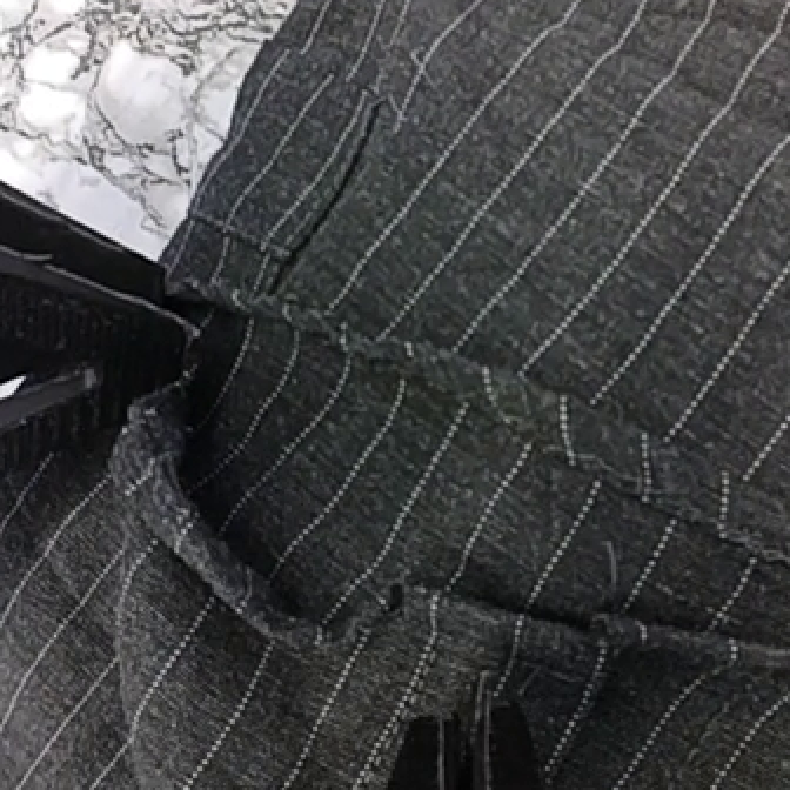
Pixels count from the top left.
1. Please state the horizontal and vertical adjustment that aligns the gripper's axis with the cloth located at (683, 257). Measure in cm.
It's 3.5 cm to the right and 4.9 cm up in the gripper's frame.
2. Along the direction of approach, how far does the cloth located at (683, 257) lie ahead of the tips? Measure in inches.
I'd say 1.8 in.
